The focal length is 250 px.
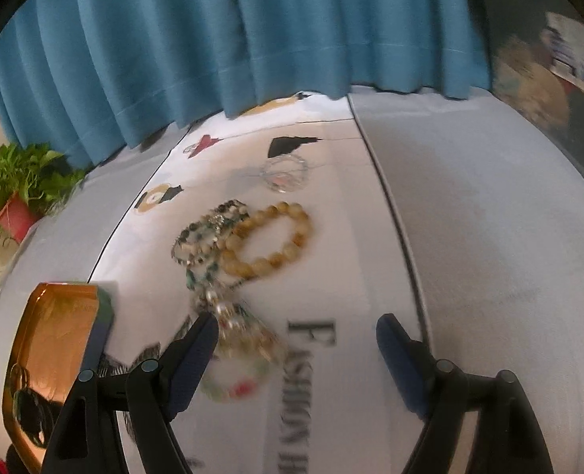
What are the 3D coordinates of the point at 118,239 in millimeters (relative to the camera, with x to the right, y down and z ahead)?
(-211, 1, 245)

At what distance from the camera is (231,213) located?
0.221 m

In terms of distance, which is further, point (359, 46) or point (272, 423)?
point (359, 46)

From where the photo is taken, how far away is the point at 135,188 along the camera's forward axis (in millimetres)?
329

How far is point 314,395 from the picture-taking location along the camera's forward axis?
109 millimetres

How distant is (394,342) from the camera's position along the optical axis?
88 millimetres

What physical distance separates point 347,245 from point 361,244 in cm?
1.0

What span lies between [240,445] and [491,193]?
282 millimetres

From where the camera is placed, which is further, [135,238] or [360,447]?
[135,238]

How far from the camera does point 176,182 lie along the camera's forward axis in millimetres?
300

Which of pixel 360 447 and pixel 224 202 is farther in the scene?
pixel 224 202

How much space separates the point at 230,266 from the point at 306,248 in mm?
58

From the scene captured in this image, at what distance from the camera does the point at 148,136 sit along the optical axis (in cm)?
44.4

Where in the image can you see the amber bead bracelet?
(267,237)

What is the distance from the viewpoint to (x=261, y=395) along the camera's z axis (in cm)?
11.3

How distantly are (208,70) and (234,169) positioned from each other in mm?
257

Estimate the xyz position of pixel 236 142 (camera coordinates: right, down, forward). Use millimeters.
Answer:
(-82, -141, 341)

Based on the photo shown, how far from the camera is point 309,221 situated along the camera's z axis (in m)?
0.197
